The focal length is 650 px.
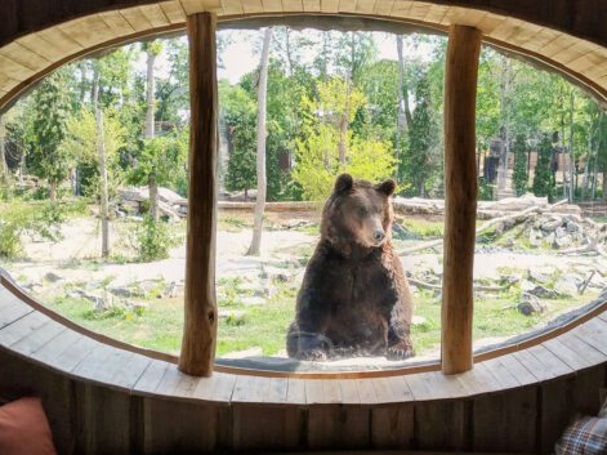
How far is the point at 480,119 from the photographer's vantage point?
8.61 ft

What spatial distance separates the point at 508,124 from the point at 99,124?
1663 mm

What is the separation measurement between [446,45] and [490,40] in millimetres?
176

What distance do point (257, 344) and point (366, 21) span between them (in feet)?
4.66

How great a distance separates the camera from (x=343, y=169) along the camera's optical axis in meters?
2.75

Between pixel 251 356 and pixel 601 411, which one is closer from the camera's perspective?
pixel 601 411

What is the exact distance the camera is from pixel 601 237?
2752mm

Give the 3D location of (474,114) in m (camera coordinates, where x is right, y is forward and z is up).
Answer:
(0.66, 2.48, 0.44)

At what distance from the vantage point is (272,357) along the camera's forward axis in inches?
110

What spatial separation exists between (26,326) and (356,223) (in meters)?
1.33

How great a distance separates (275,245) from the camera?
2809mm

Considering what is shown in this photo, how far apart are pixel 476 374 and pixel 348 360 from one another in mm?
554

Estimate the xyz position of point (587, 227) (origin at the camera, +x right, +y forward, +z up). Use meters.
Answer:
(1.23, 2.75, 0.00)

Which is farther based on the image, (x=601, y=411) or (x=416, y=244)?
(x=416, y=244)

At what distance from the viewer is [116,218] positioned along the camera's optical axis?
2.71 m

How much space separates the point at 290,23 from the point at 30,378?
5.38ft

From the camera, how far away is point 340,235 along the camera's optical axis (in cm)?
280

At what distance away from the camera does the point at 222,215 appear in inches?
108

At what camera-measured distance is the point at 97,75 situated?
2642 millimetres

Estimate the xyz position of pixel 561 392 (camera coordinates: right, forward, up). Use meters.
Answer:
(0.97, 2.39, -0.62)
